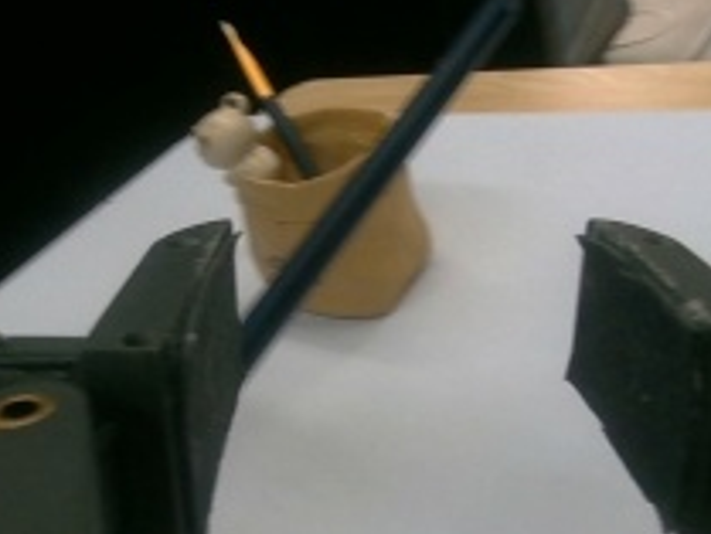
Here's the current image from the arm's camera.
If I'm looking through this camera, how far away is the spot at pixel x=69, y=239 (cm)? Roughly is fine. 52 cm
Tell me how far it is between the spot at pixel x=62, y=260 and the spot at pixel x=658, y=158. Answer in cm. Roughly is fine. 37 cm
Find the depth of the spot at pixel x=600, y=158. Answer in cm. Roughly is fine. 39 cm
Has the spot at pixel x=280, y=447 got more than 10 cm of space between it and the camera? yes
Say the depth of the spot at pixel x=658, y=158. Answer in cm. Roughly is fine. 37 cm
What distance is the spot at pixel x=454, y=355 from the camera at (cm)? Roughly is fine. 30 cm
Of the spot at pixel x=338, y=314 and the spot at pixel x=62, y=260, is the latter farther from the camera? yes
